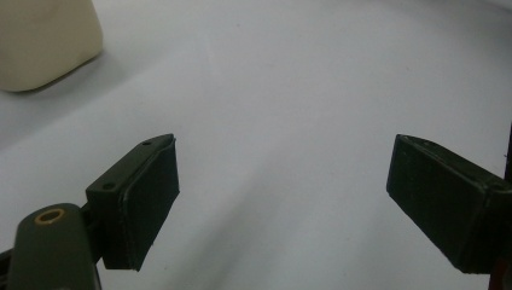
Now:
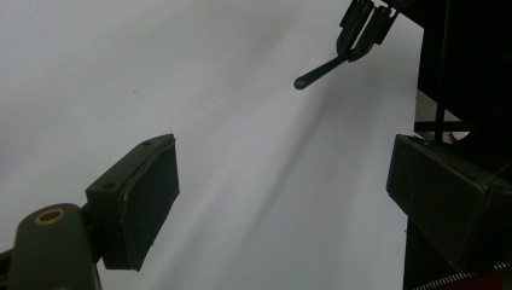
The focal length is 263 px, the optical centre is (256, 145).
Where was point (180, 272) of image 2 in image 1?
[271, 140]
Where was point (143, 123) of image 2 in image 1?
[244, 45]
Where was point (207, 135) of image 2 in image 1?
[295, 57]
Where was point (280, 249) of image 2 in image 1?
[360, 143]
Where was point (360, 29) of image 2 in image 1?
moved
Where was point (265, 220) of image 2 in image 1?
[345, 120]
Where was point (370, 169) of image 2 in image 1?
[459, 101]
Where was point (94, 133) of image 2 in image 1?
[210, 47]
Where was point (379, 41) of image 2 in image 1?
moved
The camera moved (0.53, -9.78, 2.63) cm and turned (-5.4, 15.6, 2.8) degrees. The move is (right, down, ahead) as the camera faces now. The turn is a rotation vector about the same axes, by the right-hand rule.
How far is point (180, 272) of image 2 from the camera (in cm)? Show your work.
Match in image 1: (271, 140)
Lens distortion: small
Corrected for the turn = (271, 140) rotated by (5.4, -15.6, -2.8) degrees = (197, 116)
Disparity in y = 116 - 272 = -156 px
Pixels from centre = 116 - 145 = -29 px
Depth = (focal length * move down - pixels from centre * move ahead) / disparity = (263 * (-9.78) - (-29) * 2.63) / (-156) = (-2572.14 - (-76.27)) / (-156) = -2495.87 / (-156) = 16.0 cm
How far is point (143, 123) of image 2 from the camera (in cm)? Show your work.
Match in image 1: (244, 45)
Lens distortion: small
Corrected for the turn = (244, 45) rotated by (5.4, -15.6, -2.8) degrees = (161, 11)
Disparity in y = 11 - 123 = -112 px
Pixels from centre = 11 - 145 = -134 px
Depth = (focal length * move down - pixels from centre * move ahead) / disparity = (263 * (-9.78) - (-134) * 2.63) / (-112) = (-2572.14 - (-352.42)) / (-112) = -2219.72 / (-112) = 19.8 cm
